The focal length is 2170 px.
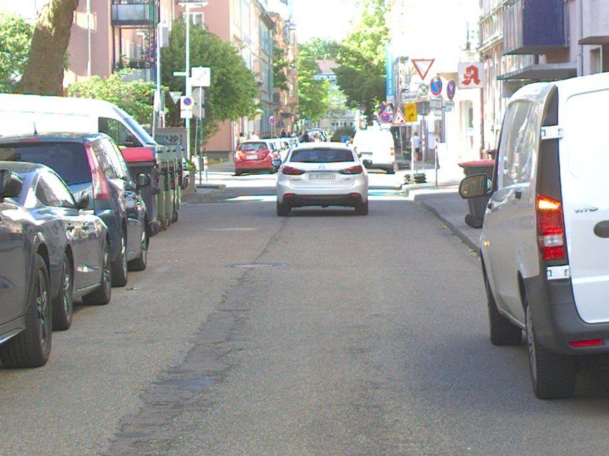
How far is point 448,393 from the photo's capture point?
1315cm

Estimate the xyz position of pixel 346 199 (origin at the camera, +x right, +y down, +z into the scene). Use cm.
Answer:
(80, -54, 4215)

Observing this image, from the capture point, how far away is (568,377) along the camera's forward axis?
1259 cm

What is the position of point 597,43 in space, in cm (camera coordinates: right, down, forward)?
(562, -352, 4146)

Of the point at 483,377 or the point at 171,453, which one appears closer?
the point at 171,453

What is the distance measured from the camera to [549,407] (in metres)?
12.4

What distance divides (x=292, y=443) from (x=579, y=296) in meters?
1.97

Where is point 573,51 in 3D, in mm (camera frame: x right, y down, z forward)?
(5874, -3828, 47325)

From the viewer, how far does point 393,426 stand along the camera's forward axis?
458 inches

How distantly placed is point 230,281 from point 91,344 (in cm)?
665

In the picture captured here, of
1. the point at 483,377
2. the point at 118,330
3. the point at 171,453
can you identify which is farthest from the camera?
the point at 118,330

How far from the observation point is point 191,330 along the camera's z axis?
684 inches

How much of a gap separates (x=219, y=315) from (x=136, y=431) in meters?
7.46

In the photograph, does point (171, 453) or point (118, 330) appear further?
point (118, 330)

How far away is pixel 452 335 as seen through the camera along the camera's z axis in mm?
16894

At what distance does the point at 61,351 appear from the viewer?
14.7 metres

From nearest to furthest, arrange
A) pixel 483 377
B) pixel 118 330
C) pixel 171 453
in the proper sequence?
pixel 171 453 < pixel 483 377 < pixel 118 330

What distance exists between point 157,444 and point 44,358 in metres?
4.01

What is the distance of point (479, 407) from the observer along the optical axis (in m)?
12.5

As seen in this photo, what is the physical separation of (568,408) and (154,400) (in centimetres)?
239

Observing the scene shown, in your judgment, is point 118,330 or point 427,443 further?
point 118,330

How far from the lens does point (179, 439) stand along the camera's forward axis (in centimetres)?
1099

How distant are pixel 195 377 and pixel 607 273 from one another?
3118 millimetres
